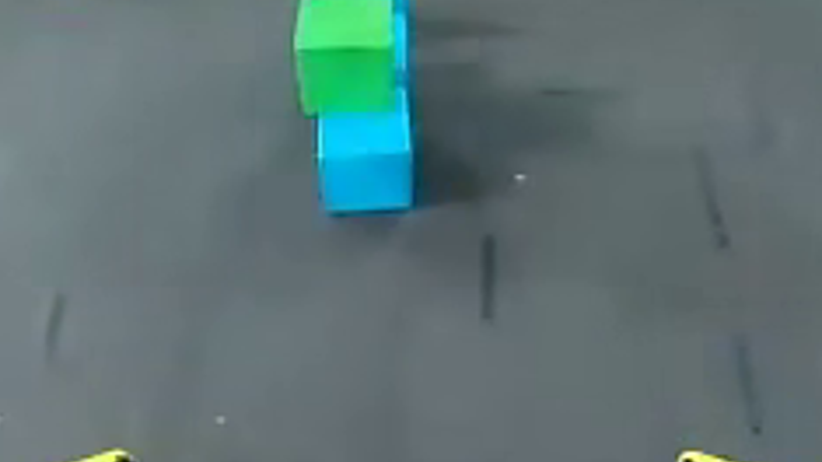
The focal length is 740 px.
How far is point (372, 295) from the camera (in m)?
0.234
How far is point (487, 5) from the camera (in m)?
0.322
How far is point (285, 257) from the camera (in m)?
0.243
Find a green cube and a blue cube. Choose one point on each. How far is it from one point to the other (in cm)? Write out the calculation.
Green cube: pixel (344, 36), depth ≈ 21.9 cm
Blue cube: pixel (365, 152), depth ≈ 23.3 cm
Offset across the image ≈ 3.5 cm
Depth offset = 23.3 - 21.9 = 1.4 cm
Total distance = √(offset across the image² + depth offset²) = √(3.5² + 1.4²) = 3.8 cm
